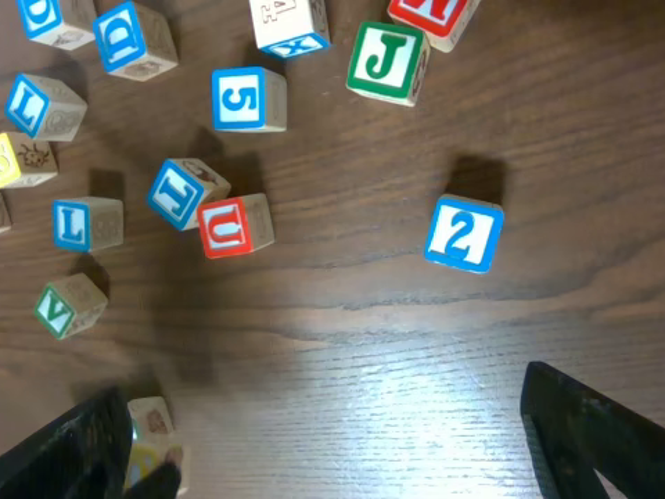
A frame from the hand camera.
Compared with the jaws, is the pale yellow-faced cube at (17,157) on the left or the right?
left
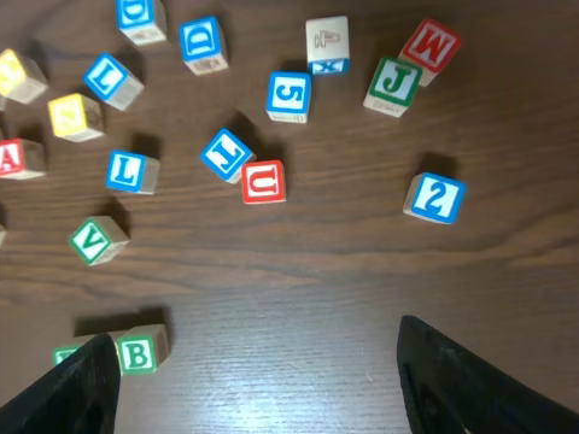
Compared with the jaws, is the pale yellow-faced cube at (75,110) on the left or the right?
left
